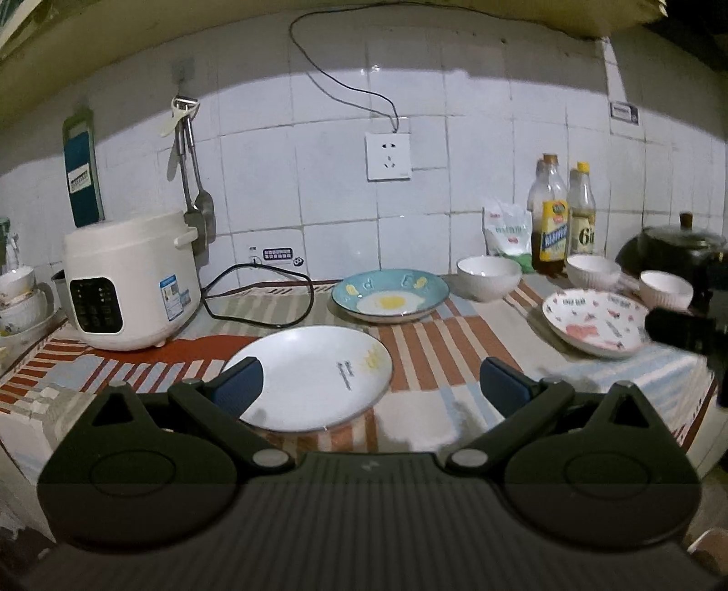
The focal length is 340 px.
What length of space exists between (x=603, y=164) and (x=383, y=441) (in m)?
0.804

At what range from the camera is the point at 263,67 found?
0.546 meters

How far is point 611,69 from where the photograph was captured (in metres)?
0.569

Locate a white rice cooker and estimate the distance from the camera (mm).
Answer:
(130, 282), 404 mm

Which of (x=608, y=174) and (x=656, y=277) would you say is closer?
(x=656, y=277)

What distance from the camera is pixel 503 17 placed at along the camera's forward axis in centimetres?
53.0

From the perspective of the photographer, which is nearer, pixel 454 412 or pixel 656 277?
pixel 454 412

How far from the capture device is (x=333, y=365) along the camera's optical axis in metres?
0.416

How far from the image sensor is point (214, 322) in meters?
0.551

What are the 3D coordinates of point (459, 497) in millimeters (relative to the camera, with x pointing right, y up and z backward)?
(16, -37, -48)

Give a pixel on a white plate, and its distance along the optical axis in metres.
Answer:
[314,378], 0.398 metres

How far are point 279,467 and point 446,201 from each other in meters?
0.667

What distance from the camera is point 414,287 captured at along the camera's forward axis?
0.622 metres

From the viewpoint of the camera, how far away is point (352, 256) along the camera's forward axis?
69.4cm

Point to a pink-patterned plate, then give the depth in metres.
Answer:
[594, 323], 0.443 metres

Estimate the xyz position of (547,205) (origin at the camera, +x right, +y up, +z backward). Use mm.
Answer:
(371, 156, -619)

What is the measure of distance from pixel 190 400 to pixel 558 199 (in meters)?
0.737

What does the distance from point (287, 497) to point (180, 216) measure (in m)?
0.605

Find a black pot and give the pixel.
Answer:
(674, 255)

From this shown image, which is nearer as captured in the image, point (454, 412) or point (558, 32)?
point (454, 412)

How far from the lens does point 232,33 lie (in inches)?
20.09
